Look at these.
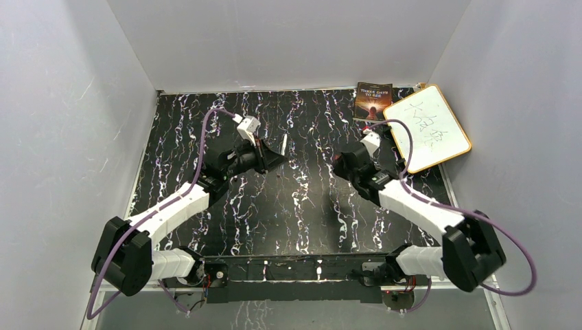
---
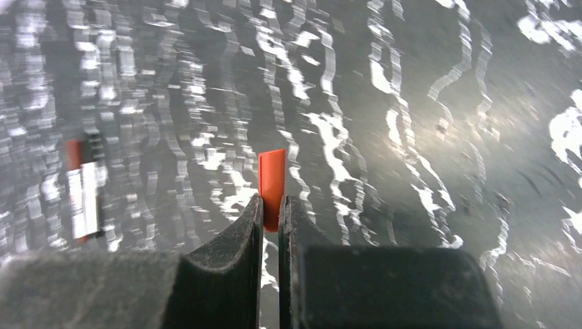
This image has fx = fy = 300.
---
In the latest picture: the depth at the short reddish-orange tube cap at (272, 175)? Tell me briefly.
About 141 mm from the camera.
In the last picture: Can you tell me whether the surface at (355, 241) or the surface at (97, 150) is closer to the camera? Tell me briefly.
The surface at (355, 241) is in front.
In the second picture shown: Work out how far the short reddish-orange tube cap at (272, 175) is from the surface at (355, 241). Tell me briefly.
Around 133 mm.
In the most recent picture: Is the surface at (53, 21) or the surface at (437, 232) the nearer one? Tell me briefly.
It's the surface at (437, 232).
